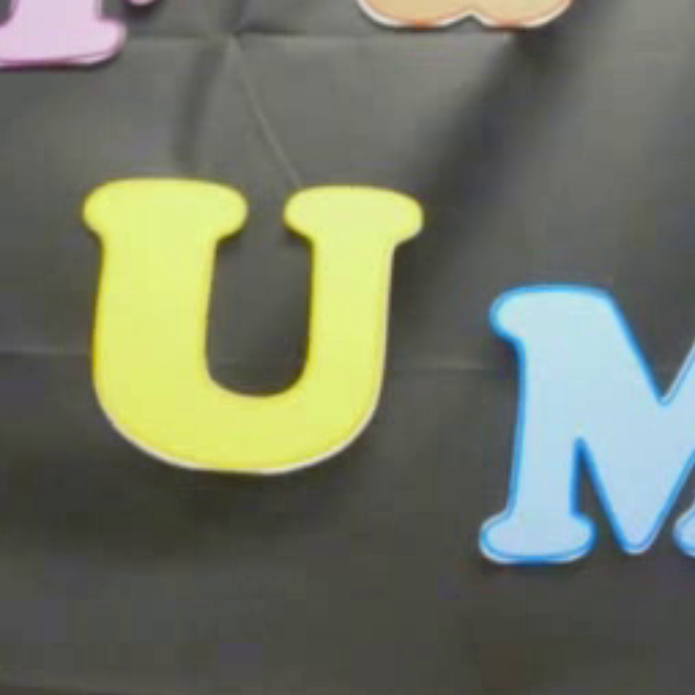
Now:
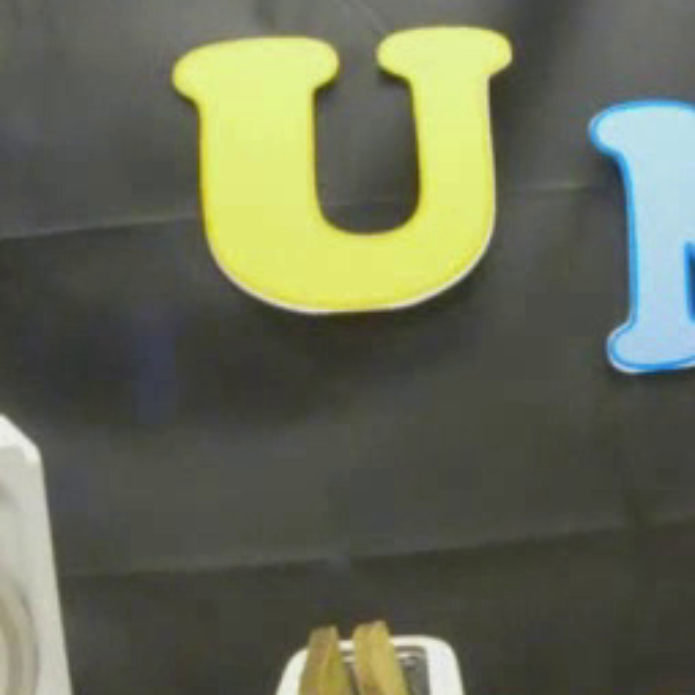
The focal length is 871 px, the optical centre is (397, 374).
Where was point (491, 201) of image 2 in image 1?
[378, 376]
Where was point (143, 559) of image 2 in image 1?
out of view
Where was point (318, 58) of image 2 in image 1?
[227, 207]
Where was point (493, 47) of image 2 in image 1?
[405, 213]
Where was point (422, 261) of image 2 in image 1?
[300, 429]
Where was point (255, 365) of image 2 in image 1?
[128, 505]
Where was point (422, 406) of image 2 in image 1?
[279, 568]
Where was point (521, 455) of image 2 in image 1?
[373, 628]
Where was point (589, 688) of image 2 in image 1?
out of view
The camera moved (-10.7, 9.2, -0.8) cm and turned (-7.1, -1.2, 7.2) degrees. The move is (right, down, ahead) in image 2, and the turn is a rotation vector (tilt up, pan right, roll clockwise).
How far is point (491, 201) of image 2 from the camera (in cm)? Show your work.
Same point in image 1: (378, 376)
Lens distortion: too large to triangulate
Depth ≈ 89.4 cm
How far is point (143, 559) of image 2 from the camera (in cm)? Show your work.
Same point in image 1: out of view, so can't triangulate
Depth ≈ 90.6 cm
